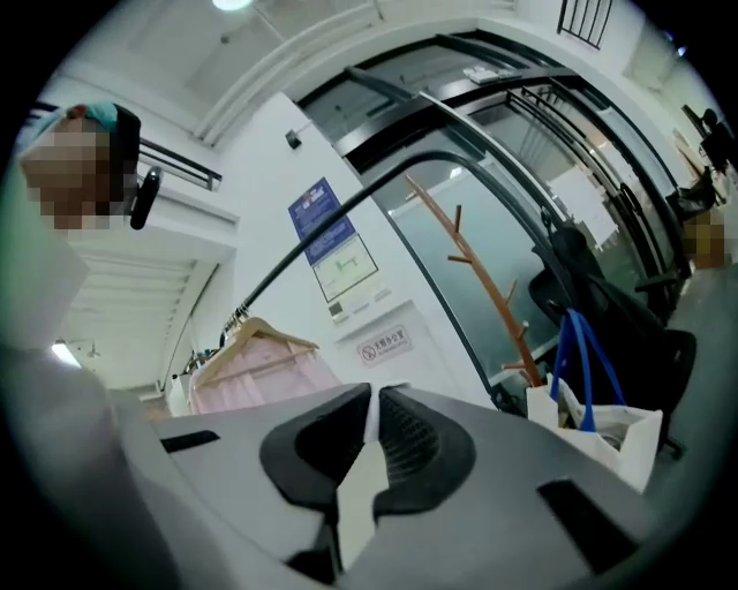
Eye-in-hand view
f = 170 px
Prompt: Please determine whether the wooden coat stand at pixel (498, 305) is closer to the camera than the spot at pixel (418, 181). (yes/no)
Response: yes

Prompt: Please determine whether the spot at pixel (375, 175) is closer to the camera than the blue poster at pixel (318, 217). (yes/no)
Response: no

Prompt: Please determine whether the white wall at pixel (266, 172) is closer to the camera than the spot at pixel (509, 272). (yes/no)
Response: no

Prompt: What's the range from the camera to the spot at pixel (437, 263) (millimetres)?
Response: 1018 mm

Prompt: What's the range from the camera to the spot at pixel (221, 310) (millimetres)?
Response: 1208 mm

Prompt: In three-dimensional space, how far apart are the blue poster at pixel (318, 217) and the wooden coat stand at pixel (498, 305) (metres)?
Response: 0.906 m

